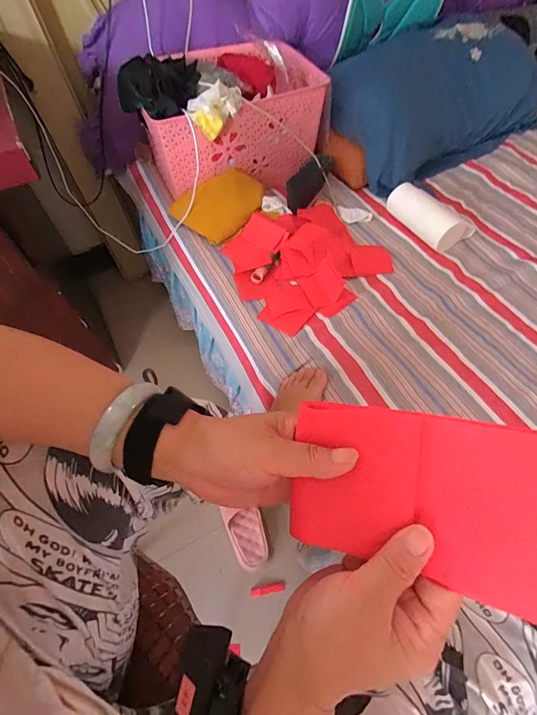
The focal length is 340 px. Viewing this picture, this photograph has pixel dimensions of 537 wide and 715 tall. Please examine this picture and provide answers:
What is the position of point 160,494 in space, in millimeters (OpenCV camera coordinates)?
(-123, 156, 388)

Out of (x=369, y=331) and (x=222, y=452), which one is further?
(x=369, y=331)

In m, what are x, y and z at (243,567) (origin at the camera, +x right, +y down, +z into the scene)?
(-0.062, 0.517, 0.842)

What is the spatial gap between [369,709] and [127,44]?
1.212 metres

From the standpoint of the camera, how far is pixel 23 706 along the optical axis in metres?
0.243

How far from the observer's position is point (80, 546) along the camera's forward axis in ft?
0.992

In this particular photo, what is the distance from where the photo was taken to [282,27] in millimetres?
871

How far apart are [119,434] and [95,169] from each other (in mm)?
1159

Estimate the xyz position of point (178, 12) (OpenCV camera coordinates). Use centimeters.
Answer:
(-20.2, -77.4, 76.4)

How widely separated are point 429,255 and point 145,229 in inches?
30.47

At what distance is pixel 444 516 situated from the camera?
7.97 inches

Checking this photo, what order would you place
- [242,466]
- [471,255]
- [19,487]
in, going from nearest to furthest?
[242,466] → [19,487] → [471,255]

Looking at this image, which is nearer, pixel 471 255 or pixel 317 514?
pixel 317 514

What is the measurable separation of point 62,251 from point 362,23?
53.03 inches

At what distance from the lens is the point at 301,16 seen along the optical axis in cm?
86.9

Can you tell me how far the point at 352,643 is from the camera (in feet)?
0.598

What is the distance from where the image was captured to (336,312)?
673 millimetres

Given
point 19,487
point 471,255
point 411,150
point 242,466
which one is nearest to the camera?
point 242,466

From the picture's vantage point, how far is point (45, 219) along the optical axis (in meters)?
1.310

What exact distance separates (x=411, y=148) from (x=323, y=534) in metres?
0.955

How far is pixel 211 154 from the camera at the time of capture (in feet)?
2.510

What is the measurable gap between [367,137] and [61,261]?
1.285 m

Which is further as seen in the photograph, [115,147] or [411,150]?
[115,147]
